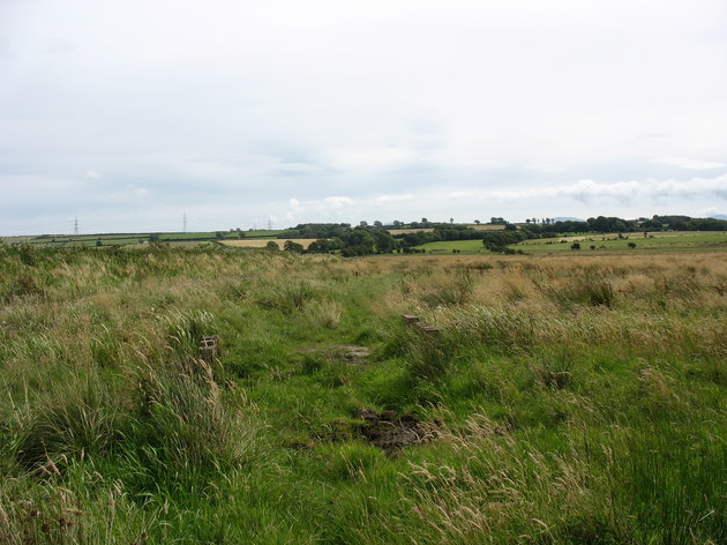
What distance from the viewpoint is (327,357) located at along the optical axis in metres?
7.79

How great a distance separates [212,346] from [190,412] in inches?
121

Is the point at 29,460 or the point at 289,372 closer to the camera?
the point at 29,460

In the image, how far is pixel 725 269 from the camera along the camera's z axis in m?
18.4

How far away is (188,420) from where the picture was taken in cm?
354

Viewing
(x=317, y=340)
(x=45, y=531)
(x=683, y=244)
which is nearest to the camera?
(x=45, y=531)

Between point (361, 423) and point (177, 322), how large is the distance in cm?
482

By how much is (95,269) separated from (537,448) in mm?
18733

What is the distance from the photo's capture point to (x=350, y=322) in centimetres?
1115

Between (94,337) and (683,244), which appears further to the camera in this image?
(683,244)

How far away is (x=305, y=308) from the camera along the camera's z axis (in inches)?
460

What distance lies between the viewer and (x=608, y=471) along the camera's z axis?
2672mm

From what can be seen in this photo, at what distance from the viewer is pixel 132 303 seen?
34.8 feet

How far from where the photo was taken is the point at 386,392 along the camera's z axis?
6090mm

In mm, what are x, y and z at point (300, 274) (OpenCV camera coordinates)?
(-3316, 105, 21270)

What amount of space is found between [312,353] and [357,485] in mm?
4679

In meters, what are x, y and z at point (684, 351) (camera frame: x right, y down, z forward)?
(4.94, 1.22, 6.24)

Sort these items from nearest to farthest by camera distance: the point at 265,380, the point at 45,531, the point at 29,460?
the point at 45,531 < the point at 29,460 < the point at 265,380

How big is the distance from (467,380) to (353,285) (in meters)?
13.3

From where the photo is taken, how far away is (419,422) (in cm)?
464

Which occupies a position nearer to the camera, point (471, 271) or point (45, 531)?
point (45, 531)

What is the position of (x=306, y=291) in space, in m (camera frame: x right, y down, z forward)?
(-1.99, 0.67, 14.02)

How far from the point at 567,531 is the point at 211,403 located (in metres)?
2.85
